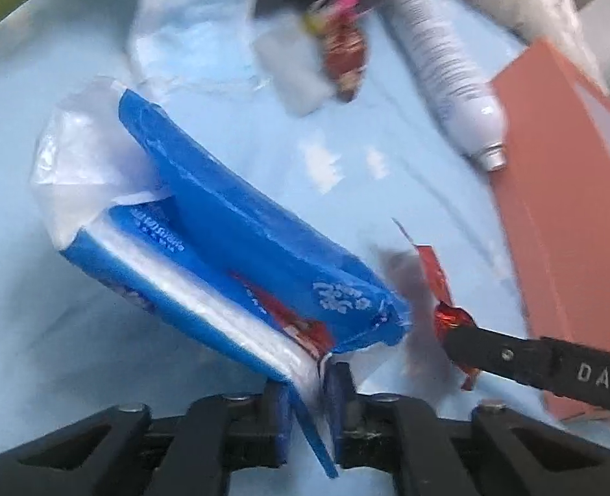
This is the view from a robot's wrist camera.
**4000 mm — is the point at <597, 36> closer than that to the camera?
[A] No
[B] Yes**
B

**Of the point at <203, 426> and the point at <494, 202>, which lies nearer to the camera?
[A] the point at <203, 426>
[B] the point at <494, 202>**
A

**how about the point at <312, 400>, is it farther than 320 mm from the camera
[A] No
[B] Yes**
A

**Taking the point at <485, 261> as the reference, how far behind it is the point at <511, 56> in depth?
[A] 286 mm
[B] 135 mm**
A

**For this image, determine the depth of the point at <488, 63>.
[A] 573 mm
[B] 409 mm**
A

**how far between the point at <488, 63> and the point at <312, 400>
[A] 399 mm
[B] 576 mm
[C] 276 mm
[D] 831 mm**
B

